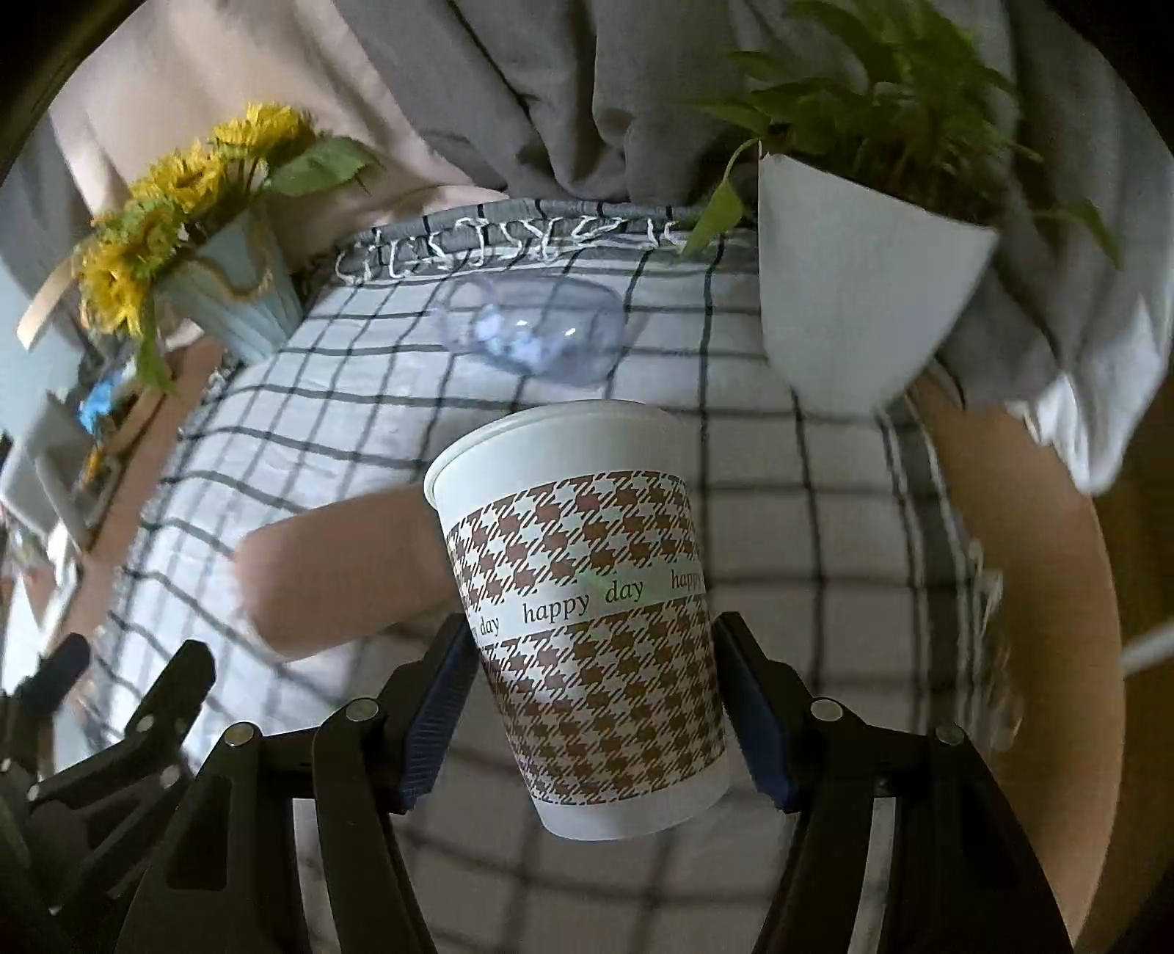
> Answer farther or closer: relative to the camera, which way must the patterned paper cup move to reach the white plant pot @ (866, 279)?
farther
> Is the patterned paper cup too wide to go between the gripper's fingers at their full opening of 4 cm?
yes
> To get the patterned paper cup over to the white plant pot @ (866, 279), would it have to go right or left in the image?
right
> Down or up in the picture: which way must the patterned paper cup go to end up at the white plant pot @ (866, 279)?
up
